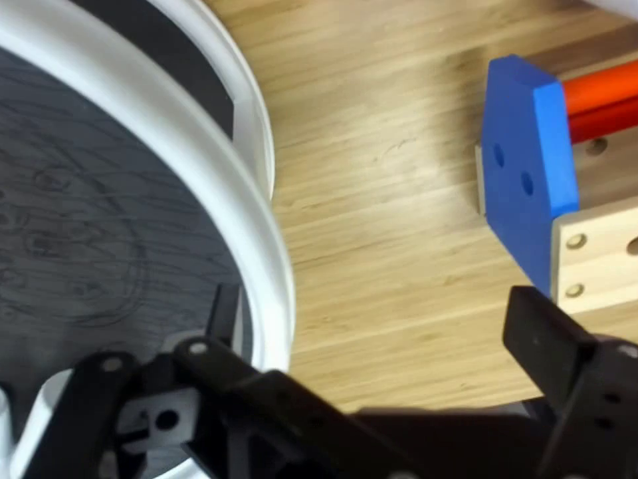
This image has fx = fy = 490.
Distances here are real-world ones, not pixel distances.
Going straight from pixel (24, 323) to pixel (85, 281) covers 3.7 centimetres.
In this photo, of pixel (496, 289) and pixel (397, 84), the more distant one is pixel (496, 289).
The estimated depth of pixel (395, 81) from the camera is 33.4 centimetres.
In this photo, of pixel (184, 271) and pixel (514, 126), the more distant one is pixel (514, 126).
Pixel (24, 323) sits 19.8 centimetres from the camera.
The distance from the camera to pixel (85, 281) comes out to 19.0 centimetres.
